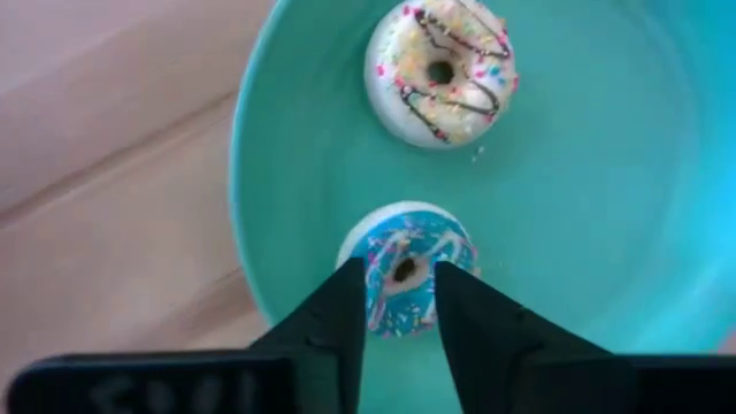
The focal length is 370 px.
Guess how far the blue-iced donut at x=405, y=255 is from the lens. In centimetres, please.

I'd estimate 11.7 cm.

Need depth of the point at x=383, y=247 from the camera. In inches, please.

The point at x=383, y=247 sits about 4.5 in away.

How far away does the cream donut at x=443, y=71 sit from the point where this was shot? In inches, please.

It's about 4.5 in away.

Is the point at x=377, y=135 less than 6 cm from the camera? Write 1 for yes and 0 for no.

0

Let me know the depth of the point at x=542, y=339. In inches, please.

Estimated at 2.5 in.

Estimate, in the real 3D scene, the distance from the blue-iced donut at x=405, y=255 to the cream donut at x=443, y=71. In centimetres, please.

Roughly 5.8 cm.

